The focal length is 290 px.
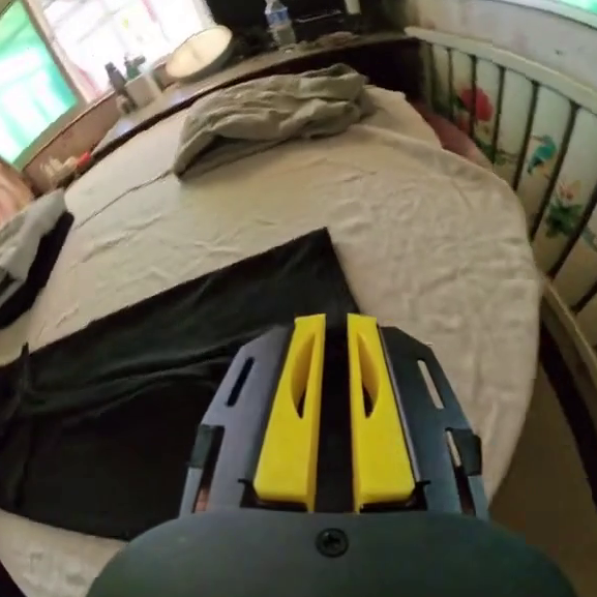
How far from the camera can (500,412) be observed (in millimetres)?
186

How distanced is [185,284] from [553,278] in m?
0.94

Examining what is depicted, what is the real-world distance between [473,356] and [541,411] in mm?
959

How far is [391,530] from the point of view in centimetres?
4.1

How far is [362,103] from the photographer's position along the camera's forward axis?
1.559 ft

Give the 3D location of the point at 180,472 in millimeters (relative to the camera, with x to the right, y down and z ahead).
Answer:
(-117, 162, 235)

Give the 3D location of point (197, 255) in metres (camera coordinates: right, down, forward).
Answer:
(-0.142, -0.061, 0.392)

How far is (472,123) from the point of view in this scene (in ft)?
2.57

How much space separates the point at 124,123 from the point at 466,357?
1.54m

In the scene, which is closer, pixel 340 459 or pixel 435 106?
pixel 340 459

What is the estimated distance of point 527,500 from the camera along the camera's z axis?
61.6cm

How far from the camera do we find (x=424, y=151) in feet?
1.21

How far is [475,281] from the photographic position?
0.26 meters

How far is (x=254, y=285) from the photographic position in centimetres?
33.1

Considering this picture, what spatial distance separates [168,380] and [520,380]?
13.67 inches

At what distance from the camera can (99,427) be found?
0.29m

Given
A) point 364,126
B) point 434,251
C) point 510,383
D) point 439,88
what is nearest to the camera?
point 510,383

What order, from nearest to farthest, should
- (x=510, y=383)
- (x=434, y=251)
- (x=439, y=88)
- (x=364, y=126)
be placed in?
1. (x=510, y=383)
2. (x=434, y=251)
3. (x=364, y=126)
4. (x=439, y=88)

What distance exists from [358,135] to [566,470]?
120.8 centimetres

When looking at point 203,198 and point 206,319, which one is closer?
point 206,319

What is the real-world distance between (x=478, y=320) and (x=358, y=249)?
0.489ft

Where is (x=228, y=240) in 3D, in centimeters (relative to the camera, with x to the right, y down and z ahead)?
(-9.6, -7.9, 38.8)

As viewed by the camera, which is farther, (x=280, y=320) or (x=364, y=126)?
(x=364, y=126)
